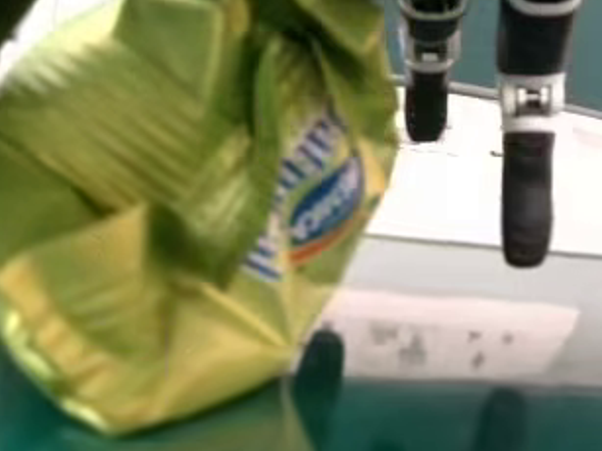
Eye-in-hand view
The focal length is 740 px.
The camera sees the spot at pixel (424,157) at a depth of 0.463 meters.
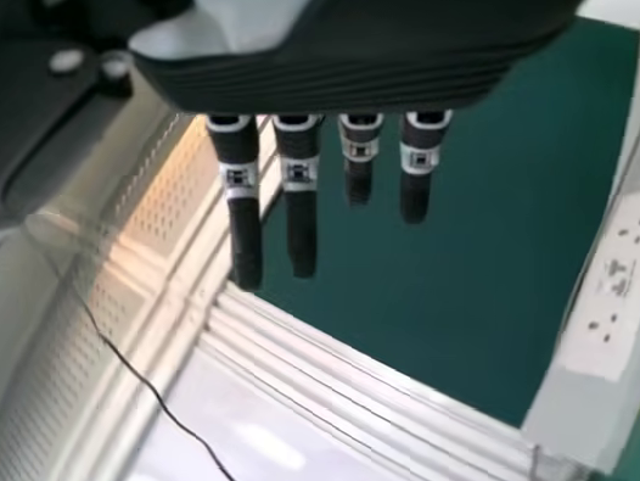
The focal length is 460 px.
The camera sees the spot at pixel (219,277) at a depth of 0.747 meters.
